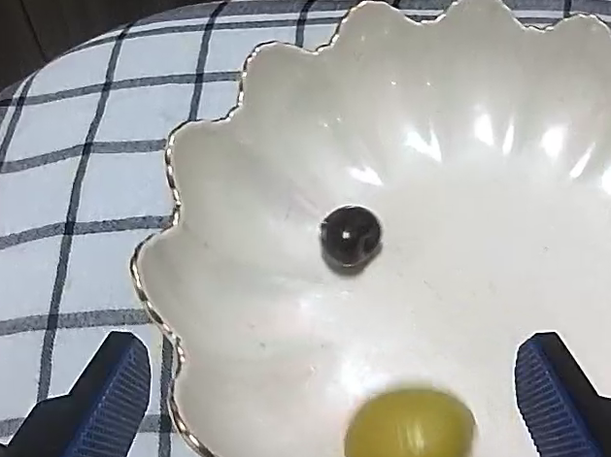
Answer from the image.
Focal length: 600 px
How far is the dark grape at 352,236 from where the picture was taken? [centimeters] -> About 26.0 cm from the camera.
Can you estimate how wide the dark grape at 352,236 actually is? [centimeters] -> I'd estimate 3.0 cm.
